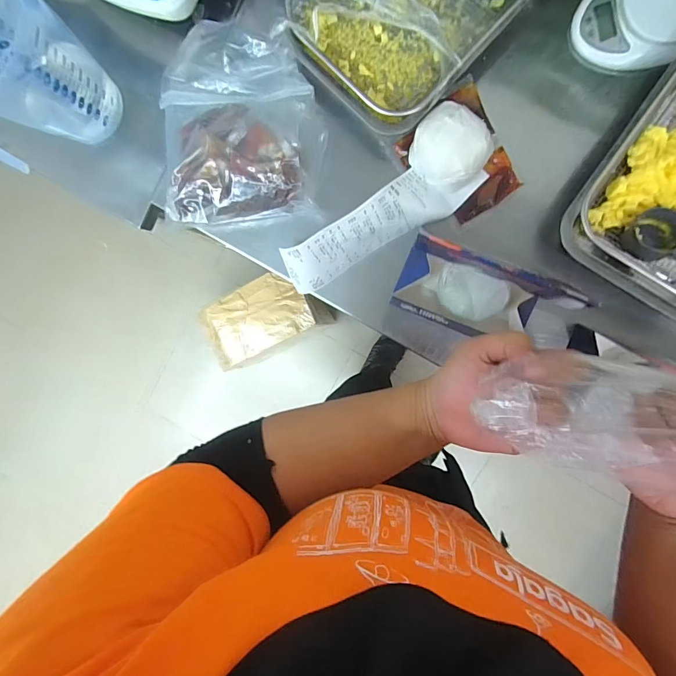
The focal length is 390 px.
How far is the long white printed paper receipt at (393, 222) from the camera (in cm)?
50.0
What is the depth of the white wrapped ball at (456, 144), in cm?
47.0
